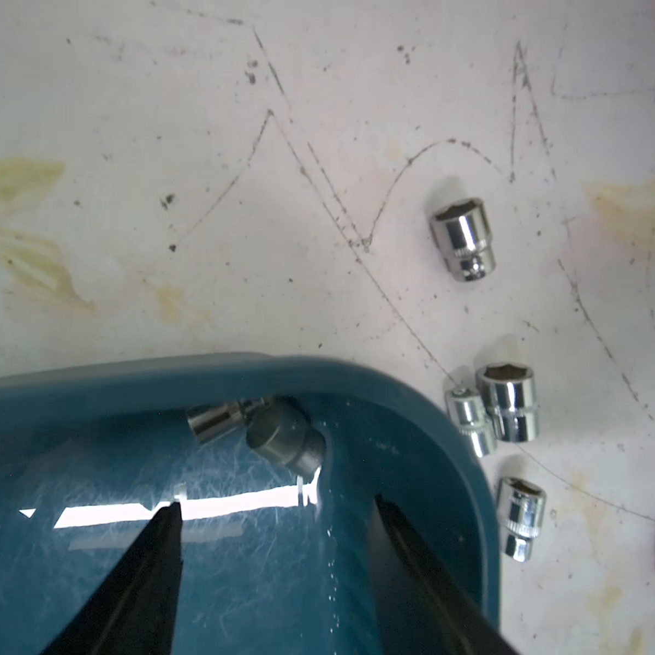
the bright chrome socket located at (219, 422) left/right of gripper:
left
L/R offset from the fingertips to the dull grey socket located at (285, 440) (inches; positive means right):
0.1
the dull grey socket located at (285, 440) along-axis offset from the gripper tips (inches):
1.0
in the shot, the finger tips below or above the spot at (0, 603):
above
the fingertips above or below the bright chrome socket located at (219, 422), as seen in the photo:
below
